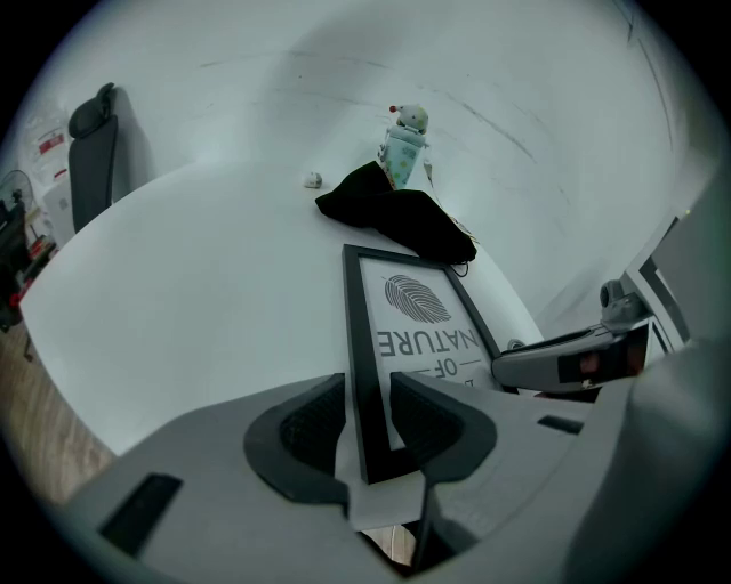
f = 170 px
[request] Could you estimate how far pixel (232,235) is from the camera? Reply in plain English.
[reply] I'd estimate 16.7cm.
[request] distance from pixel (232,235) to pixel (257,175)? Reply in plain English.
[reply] That's roughly 26.6cm.
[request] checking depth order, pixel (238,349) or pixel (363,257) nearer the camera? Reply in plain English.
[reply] The nearer one is pixel (238,349).
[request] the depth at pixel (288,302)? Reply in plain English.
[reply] Maybe 13.4cm.
